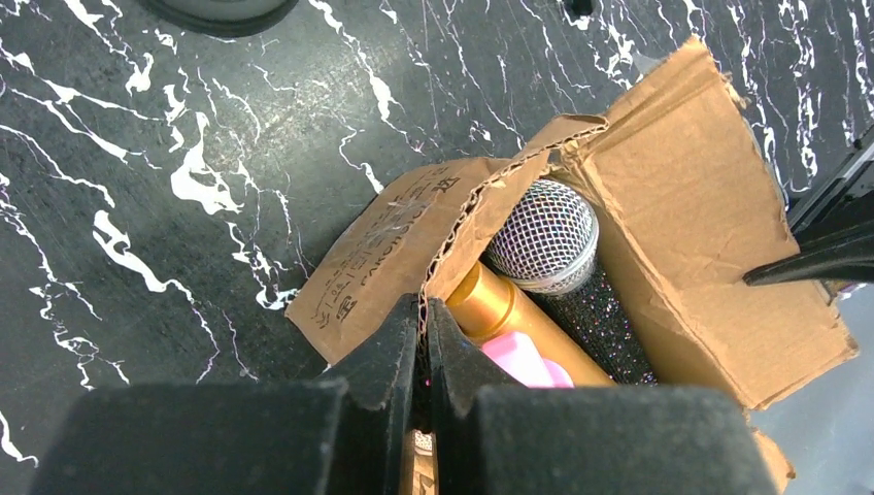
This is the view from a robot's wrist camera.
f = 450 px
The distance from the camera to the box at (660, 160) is 19.3 centimeters.
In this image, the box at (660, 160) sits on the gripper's right.
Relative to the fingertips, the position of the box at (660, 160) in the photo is higher.
